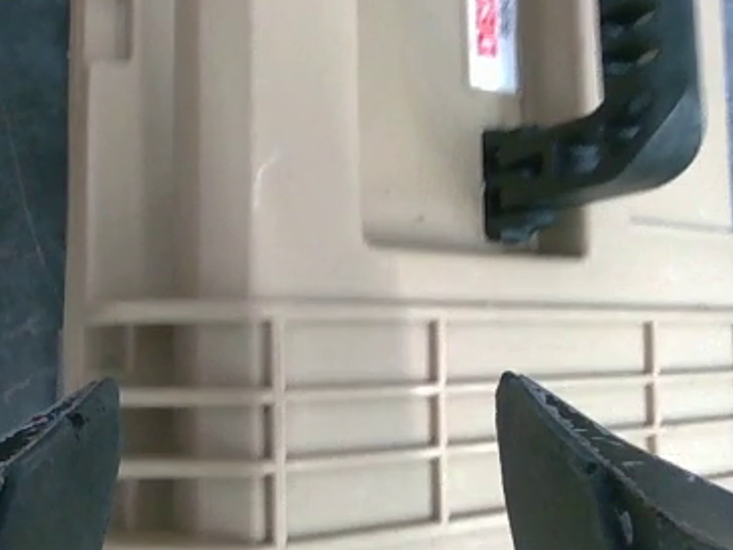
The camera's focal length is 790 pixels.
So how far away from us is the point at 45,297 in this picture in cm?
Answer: 35.9 centimetres
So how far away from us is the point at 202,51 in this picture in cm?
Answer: 18.9 centimetres
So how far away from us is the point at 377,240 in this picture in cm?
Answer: 22.0 centimetres
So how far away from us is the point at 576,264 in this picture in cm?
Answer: 23.9 centimetres
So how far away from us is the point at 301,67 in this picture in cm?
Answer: 19.5 centimetres
